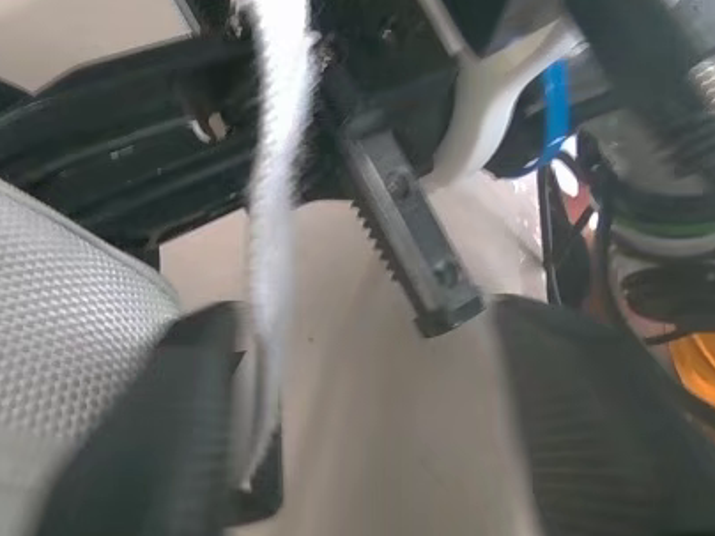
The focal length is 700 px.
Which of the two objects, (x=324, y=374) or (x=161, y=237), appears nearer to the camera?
(x=161, y=237)

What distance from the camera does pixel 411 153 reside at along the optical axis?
14.1 centimetres

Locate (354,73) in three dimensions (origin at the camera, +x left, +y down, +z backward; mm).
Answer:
(1, -34, -124)

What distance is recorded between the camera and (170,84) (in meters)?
0.118

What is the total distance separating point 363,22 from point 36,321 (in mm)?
75

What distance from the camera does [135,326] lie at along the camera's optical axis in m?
0.099

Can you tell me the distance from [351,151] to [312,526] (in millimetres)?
101

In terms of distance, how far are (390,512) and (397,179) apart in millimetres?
115

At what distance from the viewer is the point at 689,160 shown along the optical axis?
11.2 centimetres

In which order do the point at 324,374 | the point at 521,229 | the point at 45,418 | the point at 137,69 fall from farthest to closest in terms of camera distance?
1. the point at 521,229
2. the point at 324,374
3. the point at 137,69
4. the point at 45,418

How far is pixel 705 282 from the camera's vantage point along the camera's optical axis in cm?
27.2

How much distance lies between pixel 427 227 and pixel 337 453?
0.311 ft

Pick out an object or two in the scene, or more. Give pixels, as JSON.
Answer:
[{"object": "loose white strap", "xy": [280, 138]}]

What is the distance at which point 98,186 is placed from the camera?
0.385 ft

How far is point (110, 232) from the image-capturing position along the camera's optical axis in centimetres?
12.0

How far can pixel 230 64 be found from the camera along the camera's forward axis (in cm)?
12.5

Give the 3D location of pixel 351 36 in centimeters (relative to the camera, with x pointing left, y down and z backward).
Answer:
(0.1, -4.1, -12.5)
